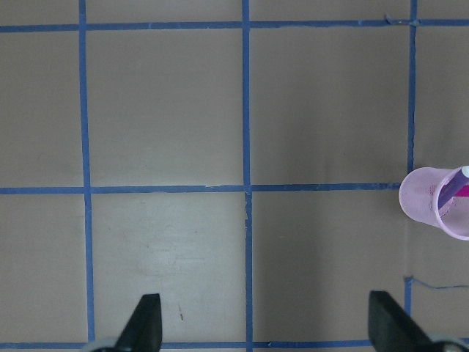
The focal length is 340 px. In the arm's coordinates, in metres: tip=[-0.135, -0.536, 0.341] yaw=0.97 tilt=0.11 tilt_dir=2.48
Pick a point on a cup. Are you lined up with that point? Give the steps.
Cup: pixel (428, 208)
Where the gripper would land: (245, 215)
Error right in the image ≈ 0.230 m
Error up in the image ≈ 0.013 m
Image right, in the arm's axes = (cos(yaw), sin(yaw)) = (cos(0.97), sin(0.97)) = (0.565, 0.825)
Image up, in the arm's axes = (-sin(yaw), cos(yaw)) = (-0.825, 0.565)
Move = error right × image right + error up × image up = 0.230 × (0.565, 0.825) + 0.013 × (-0.825, 0.565) = (0.119, 0.197) m
Goal = tip + move = (-0.135, -0.536) + (0.119, 0.197) = (-0.016, -0.339) m
Length of the move = √(0.119² + 0.197²) = 0.230 m
Lined up (within 0.02 m)? 0.230 ≥ 0.02, so no
